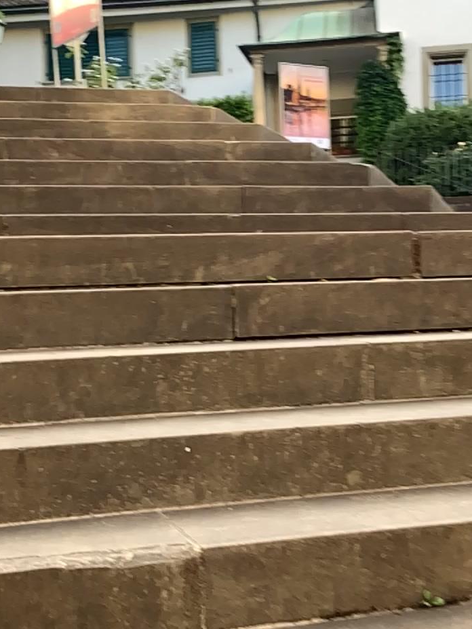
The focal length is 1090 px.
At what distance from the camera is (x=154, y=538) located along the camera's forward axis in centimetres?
195

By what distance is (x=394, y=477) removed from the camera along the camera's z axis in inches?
88.3

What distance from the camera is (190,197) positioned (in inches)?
184

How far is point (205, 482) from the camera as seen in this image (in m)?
2.24

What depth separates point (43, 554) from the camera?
188 centimetres

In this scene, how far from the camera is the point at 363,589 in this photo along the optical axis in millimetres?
1951

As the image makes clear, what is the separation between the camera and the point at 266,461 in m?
2.30
